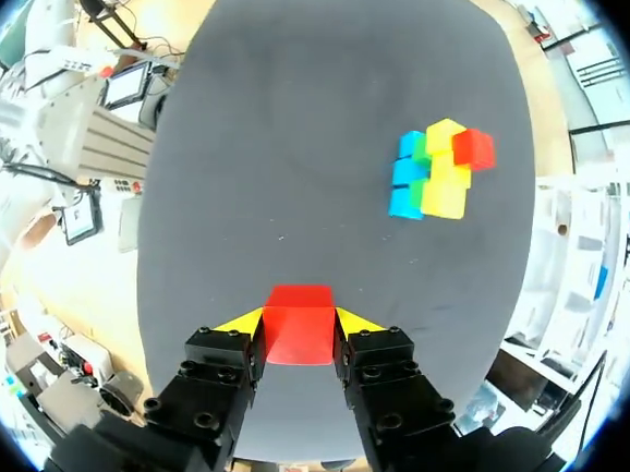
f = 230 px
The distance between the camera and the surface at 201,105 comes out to 22.1 centimetres.
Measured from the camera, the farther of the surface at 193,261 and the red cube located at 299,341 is the surface at 193,261.
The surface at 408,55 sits 24.5 centimetres from the camera.
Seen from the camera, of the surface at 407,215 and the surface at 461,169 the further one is the surface at 407,215.
